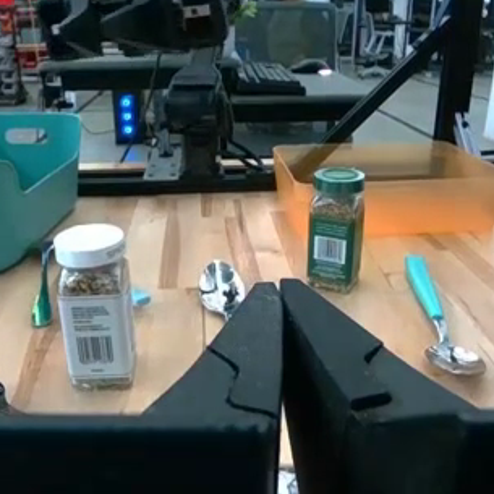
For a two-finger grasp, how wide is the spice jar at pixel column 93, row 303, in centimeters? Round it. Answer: Looks like 5 cm.
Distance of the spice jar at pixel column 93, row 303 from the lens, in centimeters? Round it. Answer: Somewhere near 34 cm.
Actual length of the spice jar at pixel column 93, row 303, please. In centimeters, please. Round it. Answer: About 11 cm, I think.
